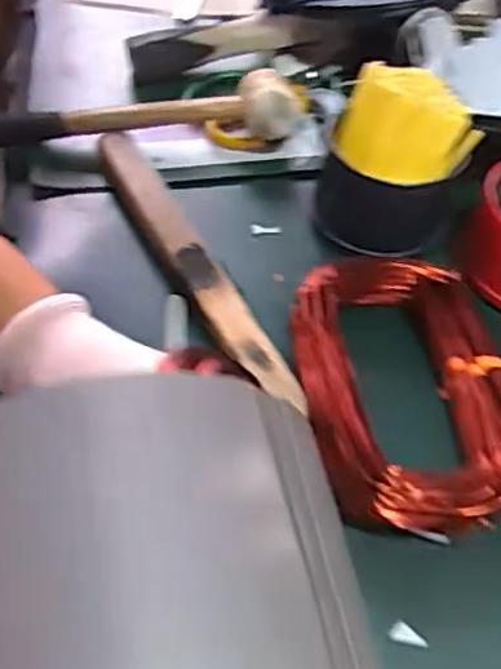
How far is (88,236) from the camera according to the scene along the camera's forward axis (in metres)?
0.561

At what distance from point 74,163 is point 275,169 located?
161mm

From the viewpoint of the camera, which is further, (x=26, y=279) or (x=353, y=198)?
(x=353, y=198)

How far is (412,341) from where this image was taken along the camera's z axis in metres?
0.502

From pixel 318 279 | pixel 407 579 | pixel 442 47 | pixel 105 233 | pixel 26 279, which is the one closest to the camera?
pixel 26 279

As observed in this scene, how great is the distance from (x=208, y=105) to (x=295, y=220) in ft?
0.381

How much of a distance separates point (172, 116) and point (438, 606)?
400mm

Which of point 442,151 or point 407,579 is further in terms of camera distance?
point 442,151

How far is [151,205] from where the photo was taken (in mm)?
541

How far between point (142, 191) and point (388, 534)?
29.2 cm

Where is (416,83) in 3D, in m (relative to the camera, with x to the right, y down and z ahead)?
(0.117, -0.177, 0.528)

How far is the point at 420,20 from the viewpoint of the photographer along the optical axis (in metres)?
0.624

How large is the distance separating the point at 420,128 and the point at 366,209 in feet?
0.241

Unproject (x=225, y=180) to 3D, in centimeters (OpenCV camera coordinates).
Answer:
(-2.0, -12.1, 59.2)

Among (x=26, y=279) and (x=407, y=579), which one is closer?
(x=26, y=279)

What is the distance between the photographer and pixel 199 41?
662 millimetres

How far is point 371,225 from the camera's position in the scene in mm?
558

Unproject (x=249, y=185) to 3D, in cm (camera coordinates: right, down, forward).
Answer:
(0.0, -11.8, 59.6)

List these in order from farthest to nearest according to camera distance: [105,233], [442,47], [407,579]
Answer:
[442,47] > [105,233] > [407,579]

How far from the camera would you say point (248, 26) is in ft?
2.193

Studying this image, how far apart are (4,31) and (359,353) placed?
161.7 centimetres

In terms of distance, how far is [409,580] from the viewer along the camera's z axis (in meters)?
0.408

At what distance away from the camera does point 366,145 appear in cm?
52.7
